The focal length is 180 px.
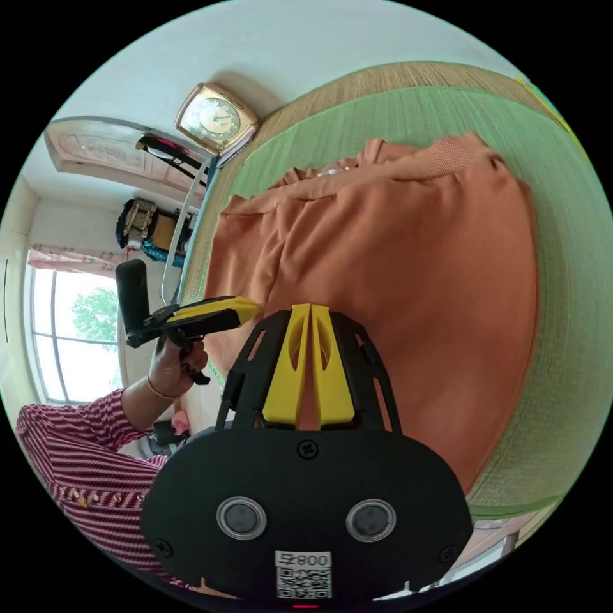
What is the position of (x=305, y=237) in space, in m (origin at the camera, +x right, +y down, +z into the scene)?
(-0.006, -0.102, 0.234)

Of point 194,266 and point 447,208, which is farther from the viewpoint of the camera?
point 194,266

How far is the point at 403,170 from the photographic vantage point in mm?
172

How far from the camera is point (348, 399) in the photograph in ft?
0.22

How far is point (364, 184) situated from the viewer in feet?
0.63

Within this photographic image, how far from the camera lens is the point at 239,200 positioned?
365 millimetres

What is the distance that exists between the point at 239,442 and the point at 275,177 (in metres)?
0.53

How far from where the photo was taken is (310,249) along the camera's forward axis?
22.3 cm

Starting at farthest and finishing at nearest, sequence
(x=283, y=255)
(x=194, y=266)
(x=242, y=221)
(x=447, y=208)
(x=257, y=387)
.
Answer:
(x=194, y=266) → (x=242, y=221) → (x=283, y=255) → (x=447, y=208) → (x=257, y=387)

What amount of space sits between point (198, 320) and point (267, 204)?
0.923ft

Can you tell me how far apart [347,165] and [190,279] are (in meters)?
0.77

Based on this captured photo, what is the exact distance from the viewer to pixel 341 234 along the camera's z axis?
0.663ft

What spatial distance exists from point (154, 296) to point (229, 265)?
3.04 meters

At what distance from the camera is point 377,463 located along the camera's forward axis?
0.129ft

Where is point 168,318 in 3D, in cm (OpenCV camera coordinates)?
(-17.2, 0.9, 17.8)

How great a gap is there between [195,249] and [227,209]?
0.49 meters

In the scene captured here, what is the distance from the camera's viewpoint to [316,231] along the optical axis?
0.735 feet

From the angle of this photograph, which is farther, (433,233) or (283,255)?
(283,255)

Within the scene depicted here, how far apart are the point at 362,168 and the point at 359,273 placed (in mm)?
177

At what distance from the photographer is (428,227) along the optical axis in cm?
15.0

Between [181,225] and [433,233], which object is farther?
[181,225]

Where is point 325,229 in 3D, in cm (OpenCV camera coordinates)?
(2.1, -10.6, 21.7)

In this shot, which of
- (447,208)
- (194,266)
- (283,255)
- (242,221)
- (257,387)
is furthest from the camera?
(194,266)
